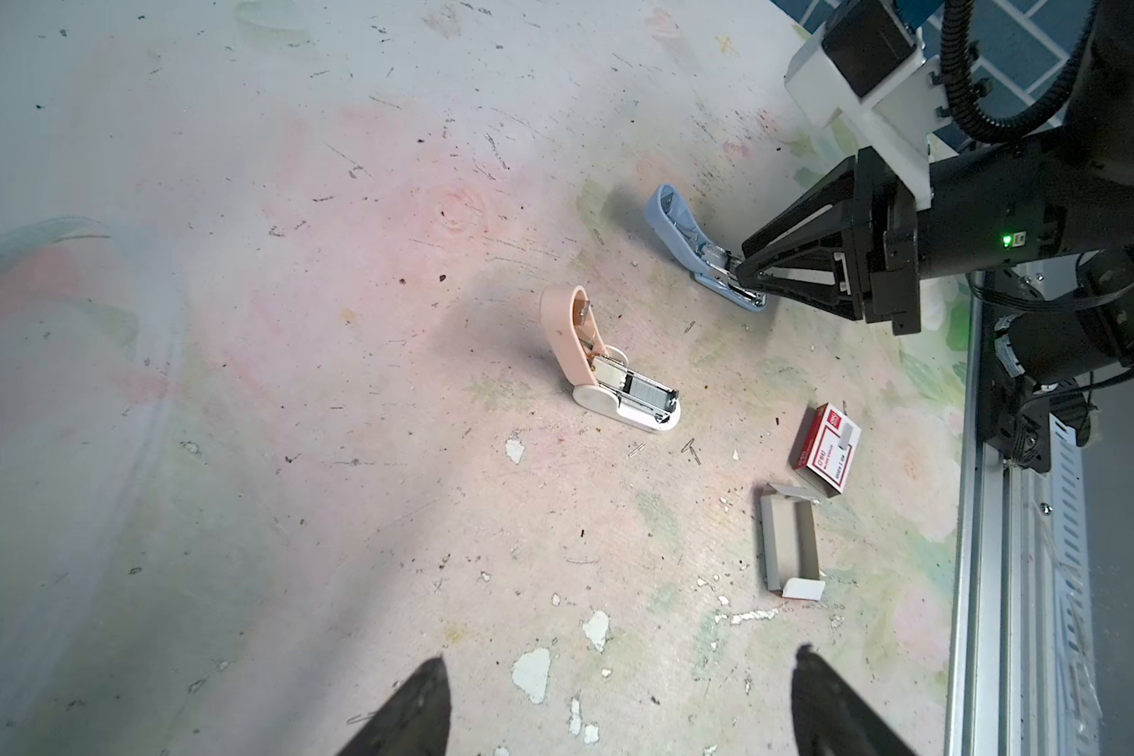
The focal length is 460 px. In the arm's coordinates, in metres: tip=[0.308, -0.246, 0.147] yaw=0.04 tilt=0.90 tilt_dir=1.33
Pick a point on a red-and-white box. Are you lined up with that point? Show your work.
Red-and-white box: at (828, 448)
Going straight down, the gripper lands at: (518, 639)
Offset right in the image ≈ 0.190 m
Offset up in the image ≈ 0.100 m
Image right, in the arm's axes = (cos(yaw), sin(yaw)) = (cos(0.04), sin(0.04)) = (0.999, 0.040)
Image up, in the arm's axes = (-sin(yaw), cos(yaw)) = (-0.040, 0.999)
Move = offset right × image right + offset up × image up = 0.190 × (0.999, 0.040) + 0.100 × (-0.040, 0.999) = (0.186, 0.107) m
Target = tip + move = (0.308, -0.246) + (0.186, 0.107) = (0.494, -0.139) m
Length of the move = √(0.186² + 0.107²) = 0.215 m
Lined up (within 0.02 m)? 0.215 ≥ 0.02, so no
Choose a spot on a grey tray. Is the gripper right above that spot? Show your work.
Grey tray: at (788, 548)
Going straight down, the gripper lands at: (518, 639)
Offset right in the image ≈ 0.158 m
Offset up in the image ≈ 0.042 m
Image right, in the arm's axes = (cos(yaw), sin(yaw)) = (cos(0.04), sin(0.04)) = (0.999, 0.040)
Image up, in the arm's axes = (-sin(yaw), cos(yaw)) = (-0.040, 0.999)
Move = offset right × image right + offset up × image up = 0.158 × (0.999, 0.040) + 0.042 × (-0.040, 0.999) = (0.156, 0.048) m
Target = tip + move = (0.308, -0.246) + (0.156, 0.048) = (0.464, -0.198) m
Length of the move = √(0.156² + 0.048²) = 0.163 m
Lined up (within 0.02 m)? 0.163 ≥ 0.02, so no
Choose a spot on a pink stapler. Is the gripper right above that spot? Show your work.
Pink stapler: at (605, 367)
Going straight down, the gripper lands at: (518, 639)
Offset right in the image ≈ 0.034 m
Offset up in the image ≈ 0.126 m
Image right, in the arm's axes = (cos(yaw), sin(yaw)) = (cos(0.04), sin(0.04)) = (0.999, 0.040)
Image up, in the arm's axes = (-sin(yaw), cos(yaw)) = (-0.040, 0.999)
Move = offset right × image right + offset up × image up = 0.034 × (0.999, 0.040) + 0.126 × (-0.040, 0.999) = (0.029, 0.127) m
Target = tip + move = (0.308, -0.246) + (0.029, 0.127) = (0.337, -0.119) m
Length of the move = √(0.029² + 0.127²) = 0.130 m
Lined up (within 0.02 m)? 0.130 ≥ 0.02, so no
